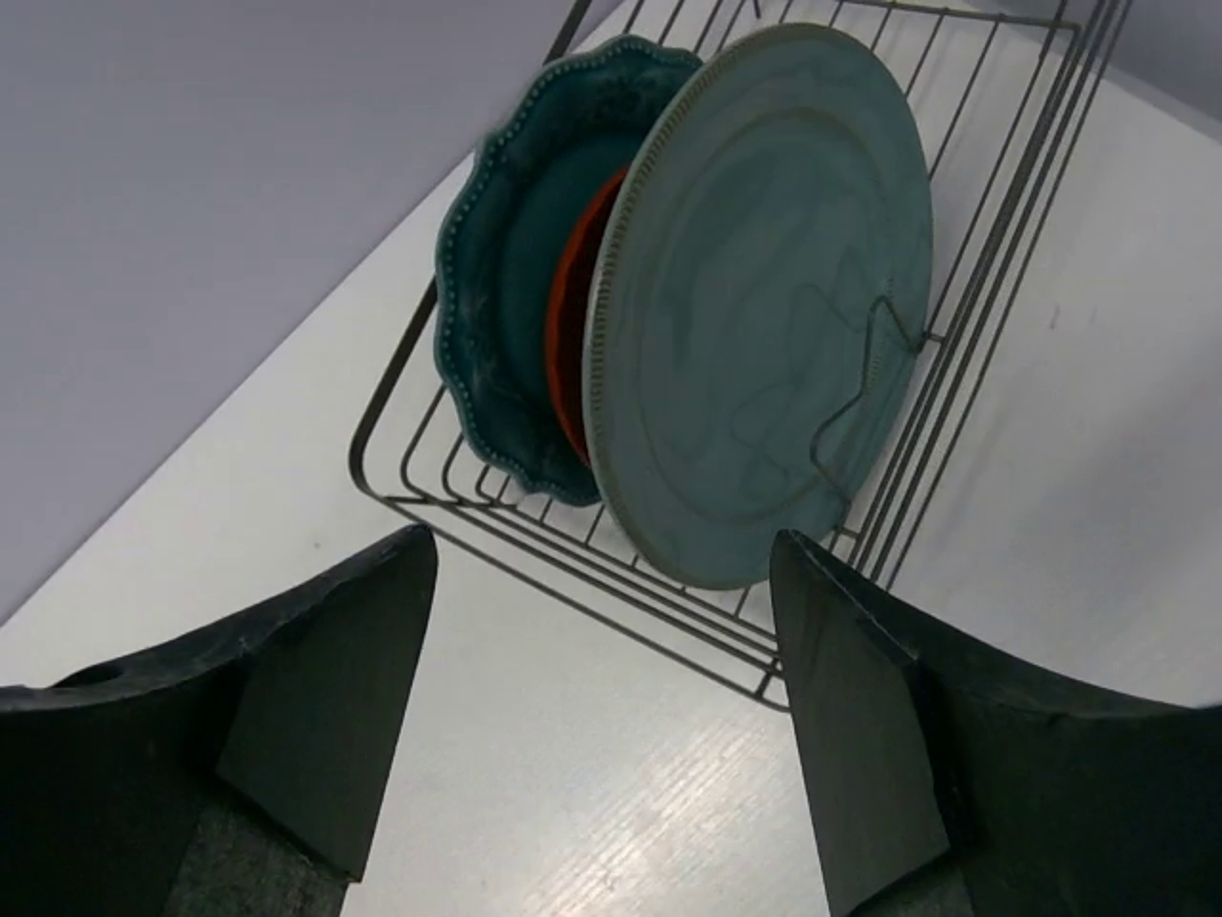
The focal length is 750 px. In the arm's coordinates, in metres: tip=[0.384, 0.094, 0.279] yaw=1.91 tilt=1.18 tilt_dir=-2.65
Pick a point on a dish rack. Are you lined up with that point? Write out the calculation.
Dish rack: at (573, 554)
Going straight down, the gripper lands at: (798, 623)
Error right in the picture ≈ -0.125 m
Error up in the picture ≈ 0.041 m
Picture right, in the arm's axes = (cos(yaw), sin(yaw)) = (cos(1.91), sin(1.91)) = (-0.333, 0.943)
Picture up, in the arm's axes = (-sin(yaw), cos(yaw)) = (-0.943, -0.333)
Move = error right × picture right + error up × picture up = -0.125 × (-0.333, 0.943) + 0.041 × (-0.943, -0.333) = (0.003, -0.132) m
Target = tip + move = (0.384, 0.094) + (0.003, -0.132) = (0.387, -0.038) m
Distance to move = √(0.003² + (-0.132)²) = 0.132 m
Lined up (within 0.02 m)? 0.132 ≥ 0.02, so no
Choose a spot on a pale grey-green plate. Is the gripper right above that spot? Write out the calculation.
Pale grey-green plate: at (764, 306)
Going straight down, the gripper lands at: (798, 623)
Error right in the picture ≈ 0.013 m, after correcting for the viewing angle (in raw pixels, the point is left of the landing spot)
Error up in the picture ≈ 0.114 m
Picture right, in the arm's axes = (cos(yaw), sin(yaw)) = (cos(1.91), sin(1.91)) = (-0.333, 0.943)
Picture up, in the arm's axes = (-sin(yaw), cos(yaw)) = (-0.943, -0.333)
Move = error right × picture right + error up × picture up = 0.013 × (-0.333, 0.943) + 0.114 × (-0.943, -0.333) = (-0.112, -0.026) m
Target = tip + move = (0.384, 0.094) + (-0.112, -0.026) = (0.272, 0.068) m
Distance to move = √((-0.112)² + (-0.026)²) = 0.115 m
Lined up (within 0.02 m)? 0.115 ≥ 0.02, so no
